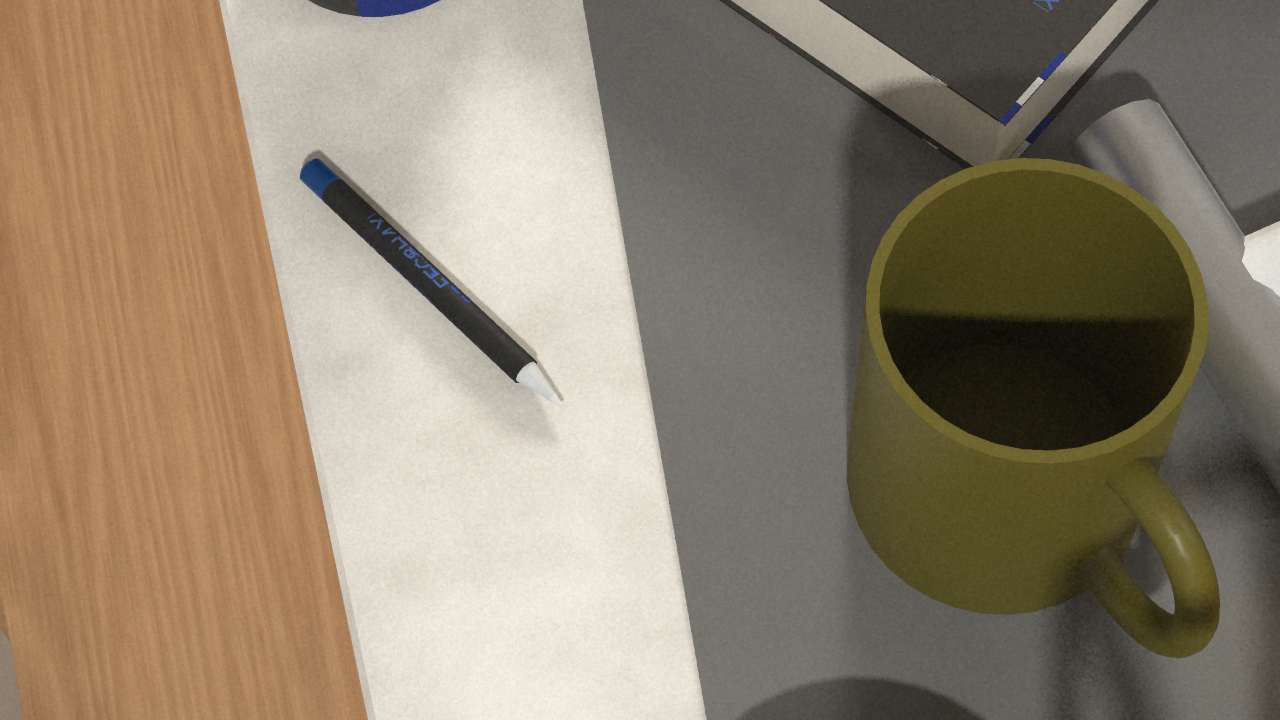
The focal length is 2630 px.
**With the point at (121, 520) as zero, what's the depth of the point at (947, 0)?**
-0.924 m

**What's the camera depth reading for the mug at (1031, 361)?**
0.673 m

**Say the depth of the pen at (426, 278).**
0.686 m

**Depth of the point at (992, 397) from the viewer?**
0.669 m

